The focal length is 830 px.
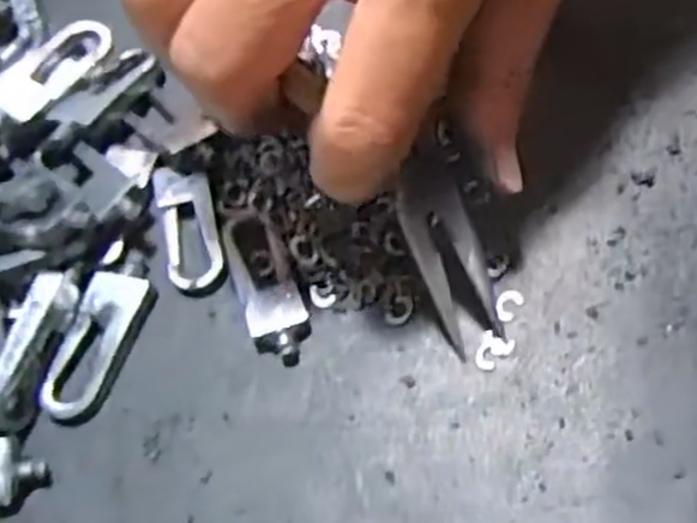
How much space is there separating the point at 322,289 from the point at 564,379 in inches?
2.60

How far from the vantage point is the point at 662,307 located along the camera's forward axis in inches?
7.92

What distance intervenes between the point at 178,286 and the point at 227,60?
0.072 metres

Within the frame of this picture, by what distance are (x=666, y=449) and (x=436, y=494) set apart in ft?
0.182

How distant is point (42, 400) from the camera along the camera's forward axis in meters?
0.211

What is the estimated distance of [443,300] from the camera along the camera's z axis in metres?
0.201

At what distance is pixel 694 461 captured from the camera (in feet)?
0.597

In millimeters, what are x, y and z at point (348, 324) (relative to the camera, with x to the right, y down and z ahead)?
(1, 16, 212)

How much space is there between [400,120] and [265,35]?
0.100 ft

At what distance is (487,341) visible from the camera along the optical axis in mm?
204

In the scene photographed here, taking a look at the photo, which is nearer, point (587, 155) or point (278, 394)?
point (278, 394)

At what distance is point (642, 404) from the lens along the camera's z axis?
0.189m

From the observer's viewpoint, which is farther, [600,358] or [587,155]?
[587,155]

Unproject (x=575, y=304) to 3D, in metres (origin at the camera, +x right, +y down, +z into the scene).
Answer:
(0.058, 0.011, 0.205)

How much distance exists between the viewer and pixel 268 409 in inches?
8.05

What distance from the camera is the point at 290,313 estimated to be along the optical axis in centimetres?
21.3

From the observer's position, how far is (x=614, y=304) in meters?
0.203

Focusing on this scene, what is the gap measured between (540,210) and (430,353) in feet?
0.168

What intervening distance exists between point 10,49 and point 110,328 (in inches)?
3.65

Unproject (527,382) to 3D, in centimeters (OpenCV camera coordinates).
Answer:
(4.4, 3.0, 19.7)
